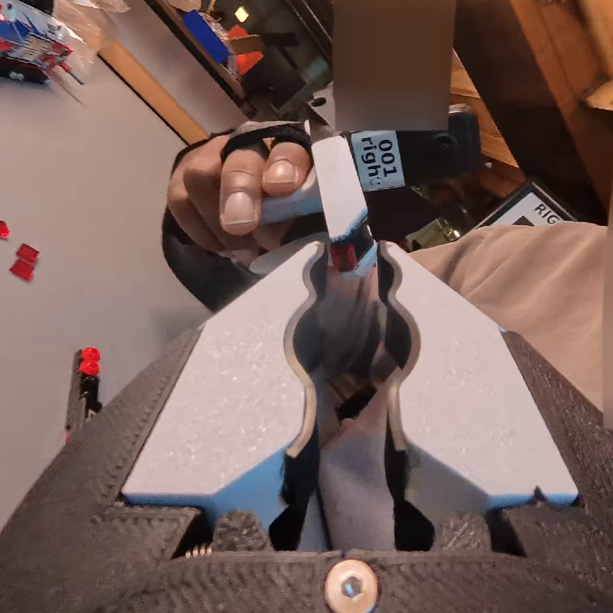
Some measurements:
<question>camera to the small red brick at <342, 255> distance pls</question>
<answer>5.9 inches</answer>
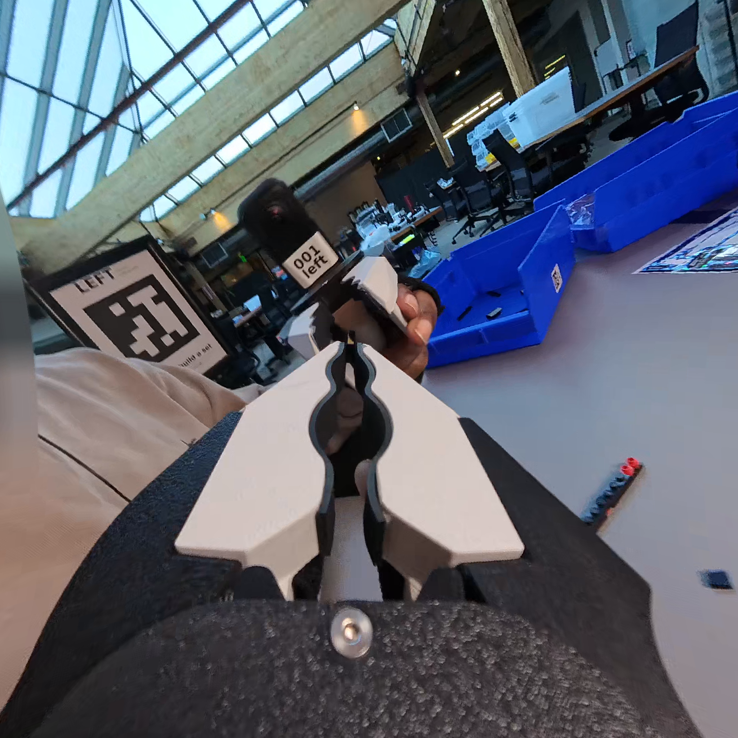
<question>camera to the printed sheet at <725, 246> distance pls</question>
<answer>16.7 inches</answer>
